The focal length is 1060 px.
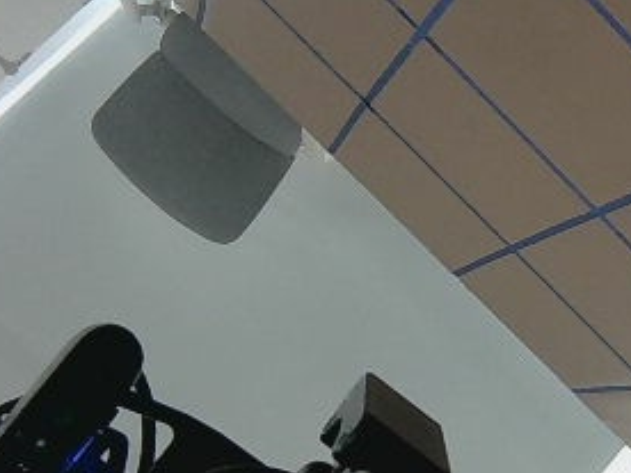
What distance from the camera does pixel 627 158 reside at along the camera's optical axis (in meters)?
0.897

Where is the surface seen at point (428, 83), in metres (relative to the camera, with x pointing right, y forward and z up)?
(0.113, 1.069, 0.152)

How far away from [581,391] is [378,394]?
1.216 m

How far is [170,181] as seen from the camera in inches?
91.52

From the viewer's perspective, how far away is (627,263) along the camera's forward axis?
3.431 feet

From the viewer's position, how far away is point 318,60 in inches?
48.68

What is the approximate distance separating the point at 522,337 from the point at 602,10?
2.426ft

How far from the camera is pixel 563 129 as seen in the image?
3.075 ft

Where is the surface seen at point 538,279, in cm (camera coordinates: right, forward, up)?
(26.6, 125.2, -5.1)

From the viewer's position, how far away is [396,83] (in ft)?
3.692

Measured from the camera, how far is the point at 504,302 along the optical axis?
139.5 centimetres

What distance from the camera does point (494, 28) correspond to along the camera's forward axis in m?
0.899

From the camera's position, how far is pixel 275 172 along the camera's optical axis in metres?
2.366

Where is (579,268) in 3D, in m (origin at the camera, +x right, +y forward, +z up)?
(0.286, 1.136, -0.034)
